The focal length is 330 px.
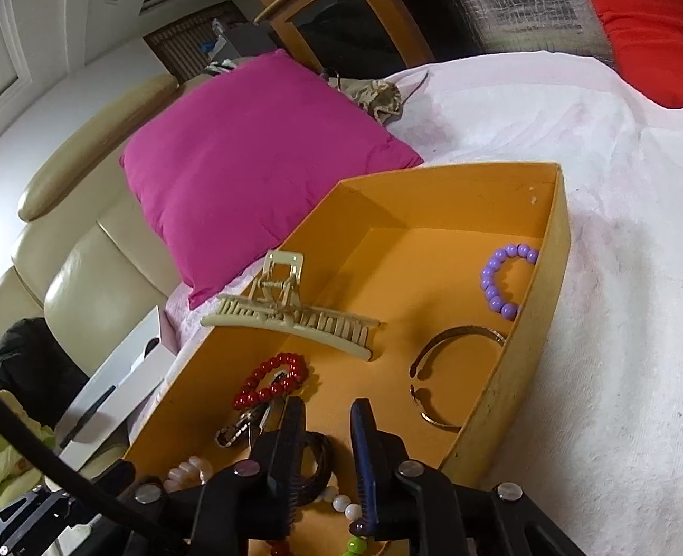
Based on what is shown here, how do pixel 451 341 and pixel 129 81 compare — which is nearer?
pixel 451 341

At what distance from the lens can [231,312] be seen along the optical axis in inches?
8.64

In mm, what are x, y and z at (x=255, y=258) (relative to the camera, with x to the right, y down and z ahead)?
(-116, -28, 432)

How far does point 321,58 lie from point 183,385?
984mm

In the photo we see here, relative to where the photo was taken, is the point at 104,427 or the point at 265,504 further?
the point at 104,427

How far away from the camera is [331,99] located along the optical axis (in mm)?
446

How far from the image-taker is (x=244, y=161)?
40.2 centimetres

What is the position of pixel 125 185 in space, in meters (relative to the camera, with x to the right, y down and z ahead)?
(-0.432, -0.204, 0.538)

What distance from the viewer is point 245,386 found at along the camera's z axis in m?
0.246

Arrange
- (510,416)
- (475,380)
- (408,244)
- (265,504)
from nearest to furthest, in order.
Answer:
1. (265,504)
2. (510,416)
3. (475,380)
4. (408,244)

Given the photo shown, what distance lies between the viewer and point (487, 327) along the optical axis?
0.556 ft

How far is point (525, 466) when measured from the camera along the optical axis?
0.370ft

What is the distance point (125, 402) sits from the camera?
1.114 feet

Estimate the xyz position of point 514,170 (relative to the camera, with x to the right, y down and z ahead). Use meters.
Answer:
(0.109, -0.071, 0.176)

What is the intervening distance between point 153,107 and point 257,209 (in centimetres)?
53.4

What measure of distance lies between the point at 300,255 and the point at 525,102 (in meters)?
0.402

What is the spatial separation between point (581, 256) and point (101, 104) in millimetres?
4559

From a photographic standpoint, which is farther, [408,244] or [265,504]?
[408,244]

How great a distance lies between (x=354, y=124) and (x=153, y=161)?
0.310 metres

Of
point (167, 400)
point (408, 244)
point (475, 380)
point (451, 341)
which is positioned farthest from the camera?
point (408, 244)

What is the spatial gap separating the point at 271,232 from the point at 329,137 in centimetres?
15.5

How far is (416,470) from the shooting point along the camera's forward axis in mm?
68

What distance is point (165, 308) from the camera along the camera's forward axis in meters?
0.471
